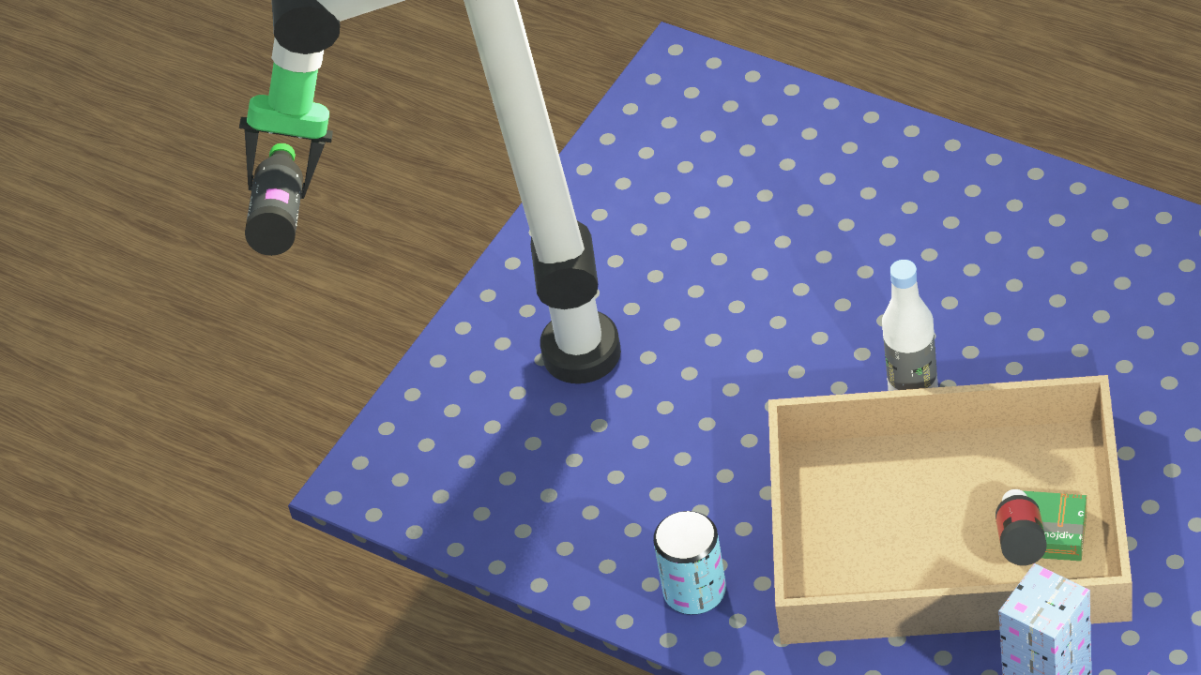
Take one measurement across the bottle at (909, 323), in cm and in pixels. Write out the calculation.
Real size ≈ 5.9 cm
Edges: (882, 326), (932, 322)
Size in the image = √((932 − 882)² + (326 − 322)²) = 50 px
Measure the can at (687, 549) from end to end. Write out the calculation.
Real size ≈ 12.3 cm
Edges: (681, 512), (699, 613)
Size in the image = √((699 − 681)² + (613 − 512)²) = 103 px
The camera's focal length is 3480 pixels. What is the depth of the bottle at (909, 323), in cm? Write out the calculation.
Distance from the camera = focal length × real size ÷ size in the image = 3480 × 5.9 ÷ 50 = 410.6 cm
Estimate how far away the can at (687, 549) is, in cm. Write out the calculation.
Distance from the camera = focal length × real size ÷ size in the image = 3480 × 12.3 ÷ 103 = 415.6 cm
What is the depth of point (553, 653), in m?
4.86
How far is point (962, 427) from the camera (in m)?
4.14
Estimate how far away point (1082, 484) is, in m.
4.08
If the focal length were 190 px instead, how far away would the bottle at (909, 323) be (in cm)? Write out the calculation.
Distance from the camera = focal length × real size ÷ size in the image = 190 × 5.9 ÷ 50 = 22.4 cm
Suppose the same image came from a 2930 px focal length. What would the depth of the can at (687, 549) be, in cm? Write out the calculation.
Distance from the camera = focal length × real size ÷ size in the image = 2930 × 12.3 ÷ 103 = 349.9 cm
